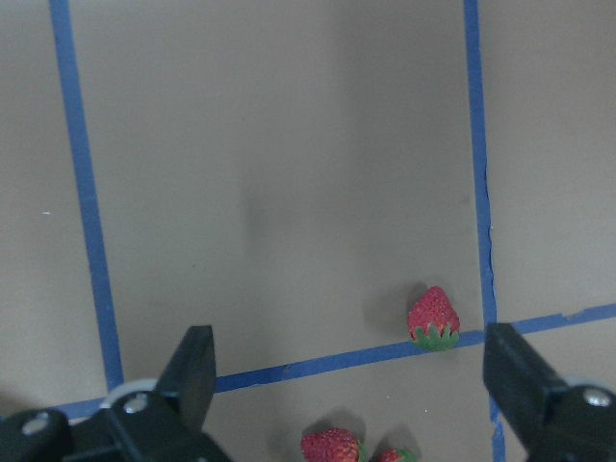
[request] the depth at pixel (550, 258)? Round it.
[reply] Approximately 0.31 m
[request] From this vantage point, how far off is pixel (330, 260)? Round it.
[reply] Approximately 0.28 m
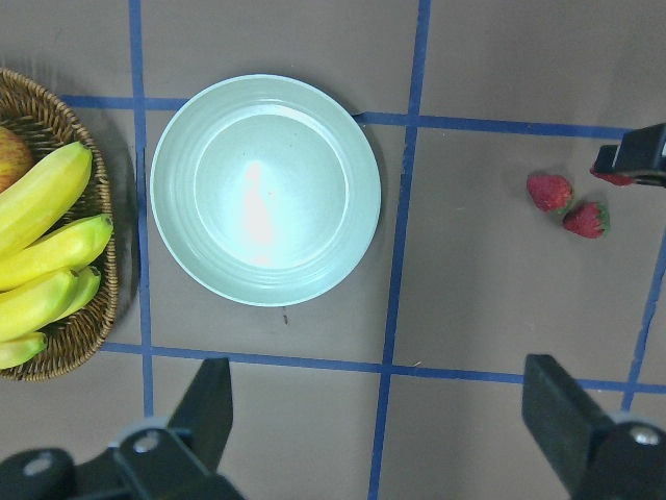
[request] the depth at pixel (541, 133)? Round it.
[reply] Approximately 0.42 m
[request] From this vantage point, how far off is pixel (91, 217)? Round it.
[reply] Approximately 0.40 m
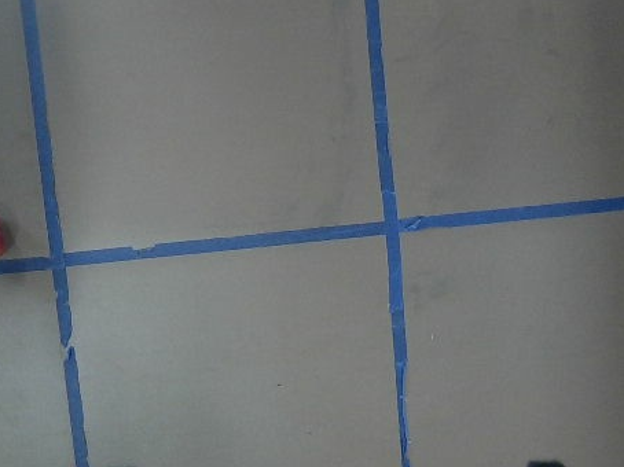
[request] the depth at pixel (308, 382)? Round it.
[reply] Approximately 0.48 m
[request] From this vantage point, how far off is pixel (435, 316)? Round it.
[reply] Approximately 0.48 m
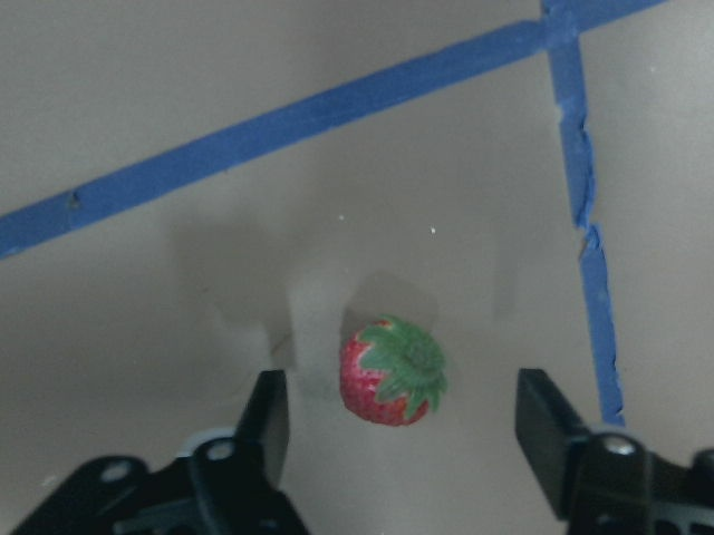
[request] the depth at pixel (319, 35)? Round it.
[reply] Approximately 0.13 m
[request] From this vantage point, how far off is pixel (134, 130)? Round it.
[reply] Approximately 0.13 m
